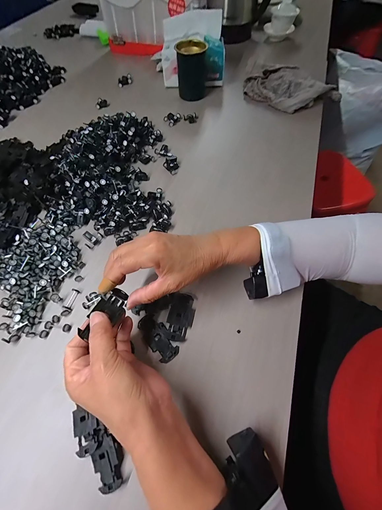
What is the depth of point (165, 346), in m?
0.285
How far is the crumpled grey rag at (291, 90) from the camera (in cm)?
54.0
